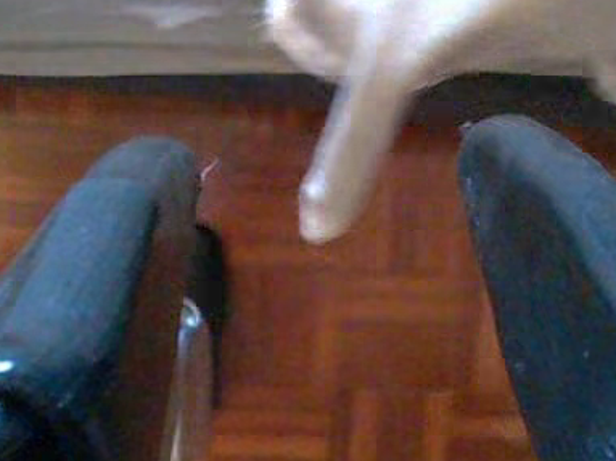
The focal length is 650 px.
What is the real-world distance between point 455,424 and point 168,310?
73.8 centimetres

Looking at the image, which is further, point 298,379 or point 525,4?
point 298,379

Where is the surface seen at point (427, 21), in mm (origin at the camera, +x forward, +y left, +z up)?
(146, -27, 48)

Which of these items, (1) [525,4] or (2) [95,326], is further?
(1) [525,4]

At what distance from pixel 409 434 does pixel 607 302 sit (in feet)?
2.418

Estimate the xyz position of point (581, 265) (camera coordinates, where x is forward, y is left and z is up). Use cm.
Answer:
(6.4, -2.7, -0.4)

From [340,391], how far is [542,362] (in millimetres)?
688

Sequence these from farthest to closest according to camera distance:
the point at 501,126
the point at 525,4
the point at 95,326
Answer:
1. the point at 525,4
2. the point at 501,126
3. the point at 95,326

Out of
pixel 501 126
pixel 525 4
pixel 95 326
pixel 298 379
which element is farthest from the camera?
pixel 298 379

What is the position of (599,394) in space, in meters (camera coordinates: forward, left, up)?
(0.062, -0.028, -0.016)

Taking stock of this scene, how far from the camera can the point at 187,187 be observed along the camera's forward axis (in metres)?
0.089

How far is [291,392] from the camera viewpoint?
73.5 centimetres

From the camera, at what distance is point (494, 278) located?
8.9cm

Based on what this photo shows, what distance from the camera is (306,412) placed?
0.741m

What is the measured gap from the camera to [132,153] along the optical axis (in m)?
0.081

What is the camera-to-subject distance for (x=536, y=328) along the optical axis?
74 mm

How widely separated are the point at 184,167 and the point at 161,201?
14 mm

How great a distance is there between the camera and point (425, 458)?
0.763 meters

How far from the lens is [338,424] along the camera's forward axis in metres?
0.749

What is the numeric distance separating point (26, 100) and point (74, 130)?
0.183ft

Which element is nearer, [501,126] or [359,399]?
[501,126]

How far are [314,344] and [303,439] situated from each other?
4.46 inches

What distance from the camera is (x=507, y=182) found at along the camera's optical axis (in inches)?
3.22
